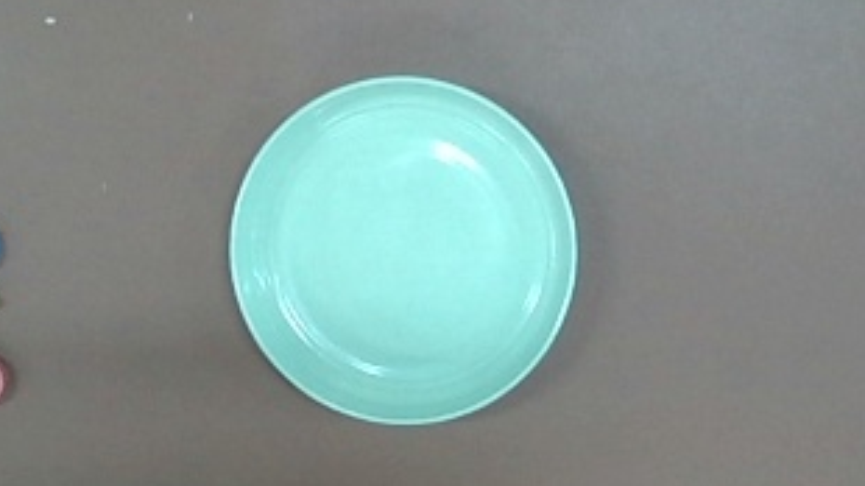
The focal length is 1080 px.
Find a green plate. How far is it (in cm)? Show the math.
Position in the image: (403, 213)
Edge pixels: (230, 251), (576, 251)
Size in pixels = 576 − 230 = 346 px
Real size ≈ 20.0 cm
Distance = focal length × real size / size in pixels = 1080 × 20.0 / 346 = 62.4 cm
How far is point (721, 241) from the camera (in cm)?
63.6
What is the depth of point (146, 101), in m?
0.630
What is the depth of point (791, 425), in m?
0.655
